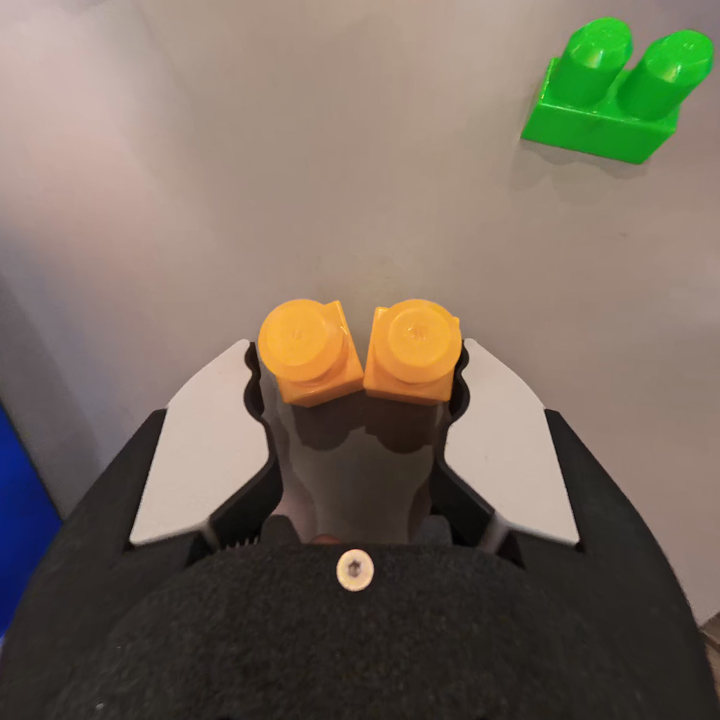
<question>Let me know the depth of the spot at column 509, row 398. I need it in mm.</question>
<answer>91 millimetres</answer>
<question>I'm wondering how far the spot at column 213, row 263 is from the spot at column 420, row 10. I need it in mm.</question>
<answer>206 millimetres</answer>
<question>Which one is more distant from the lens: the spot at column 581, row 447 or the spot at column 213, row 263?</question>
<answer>The spot at column 213, row 263</answer>
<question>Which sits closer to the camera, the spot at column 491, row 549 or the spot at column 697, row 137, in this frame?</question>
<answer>The spot at column 491, row 549</answer>
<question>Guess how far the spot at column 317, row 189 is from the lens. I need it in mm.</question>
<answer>170 millimetres</answer>
